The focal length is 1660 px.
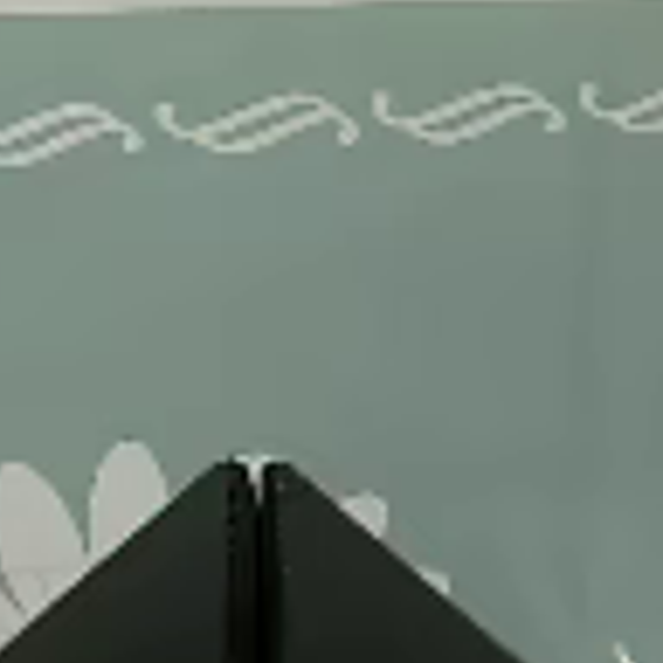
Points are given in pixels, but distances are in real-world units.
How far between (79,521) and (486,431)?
0.072 m

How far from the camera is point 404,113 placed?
27.1 cm

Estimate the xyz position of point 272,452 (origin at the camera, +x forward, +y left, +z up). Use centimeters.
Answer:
(28.4, 1.0, -2.1)

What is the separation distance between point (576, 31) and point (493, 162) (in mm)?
25

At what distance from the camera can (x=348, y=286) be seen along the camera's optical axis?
27.8 cm

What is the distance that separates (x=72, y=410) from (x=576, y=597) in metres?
0.099

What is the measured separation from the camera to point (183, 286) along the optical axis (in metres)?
0.273

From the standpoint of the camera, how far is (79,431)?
277 mm

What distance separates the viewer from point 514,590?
0.302m

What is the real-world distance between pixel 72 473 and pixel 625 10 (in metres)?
0.120

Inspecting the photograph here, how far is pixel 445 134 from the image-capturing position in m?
0.273

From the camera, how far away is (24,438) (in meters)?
0.275

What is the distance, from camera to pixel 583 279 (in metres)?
0.286

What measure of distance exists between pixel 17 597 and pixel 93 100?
87mm

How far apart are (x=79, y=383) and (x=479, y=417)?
7.0 centimetres

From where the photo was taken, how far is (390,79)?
0.269 meters

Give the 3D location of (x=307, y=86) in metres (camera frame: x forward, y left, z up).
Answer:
(0.266, 0.004, 0.040)

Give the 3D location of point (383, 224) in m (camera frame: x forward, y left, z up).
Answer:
(0.276, -0.009, 0.018)
